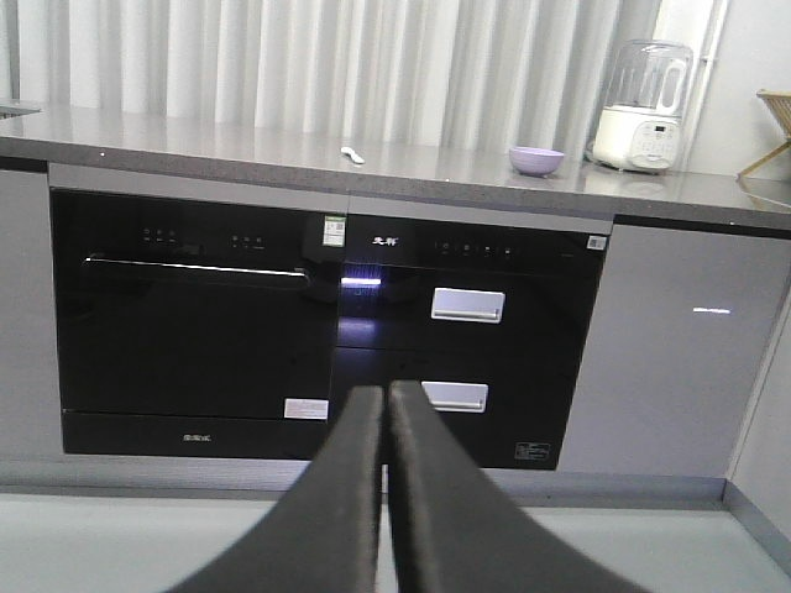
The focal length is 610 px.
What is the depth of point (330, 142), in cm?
163.6
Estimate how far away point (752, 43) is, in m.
1.85
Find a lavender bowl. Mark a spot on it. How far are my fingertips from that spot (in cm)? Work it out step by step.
Where the fingertips would meet: at (383, 423), depth ≈ 12.0 cm
Lavender bowl: at (535, 159), depth ≈ 142.1 cm
Ahead = object depth - fingertip depth = 142.1 - 12.0 = 130.1 cm
Right of the fingertips ≈ 35.3 cm
Down from the fingertips ≈ -28.5 cm
Straight-line distance = sqrt(ahead^2 + right^2 + down^2) = sqrt(130.1^2 + 35.3^2 + (-28.5)^2) = 137.8 cm
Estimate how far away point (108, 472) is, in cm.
142.0
